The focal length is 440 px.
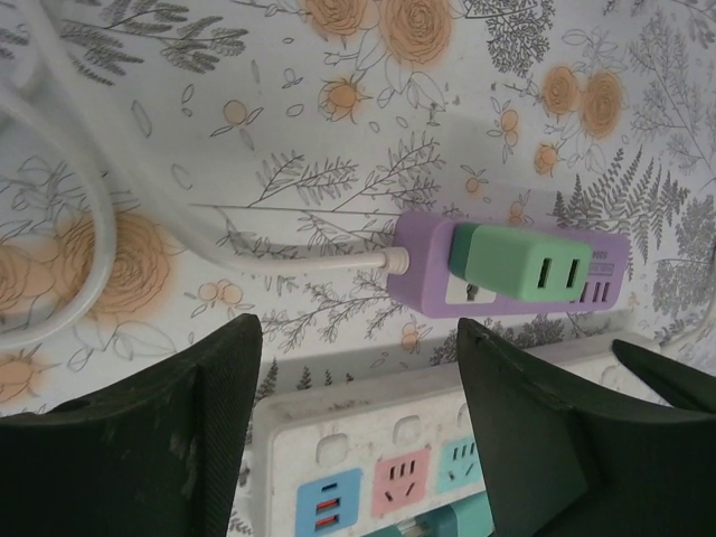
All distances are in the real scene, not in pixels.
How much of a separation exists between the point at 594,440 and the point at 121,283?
17.1 centimetres

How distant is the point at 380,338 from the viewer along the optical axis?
0.786 ft

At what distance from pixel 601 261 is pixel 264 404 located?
21.2cm

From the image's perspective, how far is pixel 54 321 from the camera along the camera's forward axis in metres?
0.164

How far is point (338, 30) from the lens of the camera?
18.9 centimetres

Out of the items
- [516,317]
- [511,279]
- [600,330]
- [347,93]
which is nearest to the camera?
[511,279]

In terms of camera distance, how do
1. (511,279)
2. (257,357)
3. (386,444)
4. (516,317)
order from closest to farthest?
(257,357)
(511,279)
(386,444)
(516,317)

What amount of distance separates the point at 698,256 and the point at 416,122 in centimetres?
32.0

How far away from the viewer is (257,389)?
8.38 inches

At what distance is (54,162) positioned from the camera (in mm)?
154

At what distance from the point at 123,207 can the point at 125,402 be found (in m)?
0.115

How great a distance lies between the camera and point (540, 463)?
78 millimetres

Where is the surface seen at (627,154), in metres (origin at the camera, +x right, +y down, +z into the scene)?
(0.189, -0.079, 0.300)

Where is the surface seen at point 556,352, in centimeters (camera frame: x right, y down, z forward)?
(13.4, 5.5, 28.9)

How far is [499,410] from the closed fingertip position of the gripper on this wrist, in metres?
0.060

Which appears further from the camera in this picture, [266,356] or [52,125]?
[266,356]

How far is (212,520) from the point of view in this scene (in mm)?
99

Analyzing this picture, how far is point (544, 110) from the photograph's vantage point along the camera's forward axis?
0.255 metres

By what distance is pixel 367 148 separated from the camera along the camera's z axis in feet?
0.685

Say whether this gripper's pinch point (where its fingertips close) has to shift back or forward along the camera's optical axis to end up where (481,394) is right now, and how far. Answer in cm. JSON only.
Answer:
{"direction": "back", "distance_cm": 3.5}

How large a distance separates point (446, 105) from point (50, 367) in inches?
8.38

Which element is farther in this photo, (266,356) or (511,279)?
(266,356)

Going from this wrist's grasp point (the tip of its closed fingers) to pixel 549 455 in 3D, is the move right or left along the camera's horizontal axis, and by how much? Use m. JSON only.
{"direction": "right", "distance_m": 0.032}

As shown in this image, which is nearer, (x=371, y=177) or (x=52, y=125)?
(x=52, y=125)

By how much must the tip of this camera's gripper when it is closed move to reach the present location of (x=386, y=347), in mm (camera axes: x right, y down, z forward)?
(17, 24, 94)

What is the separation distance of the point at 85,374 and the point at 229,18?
0.152 m

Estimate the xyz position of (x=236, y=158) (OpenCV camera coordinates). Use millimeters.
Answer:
(-49, -46, 182)
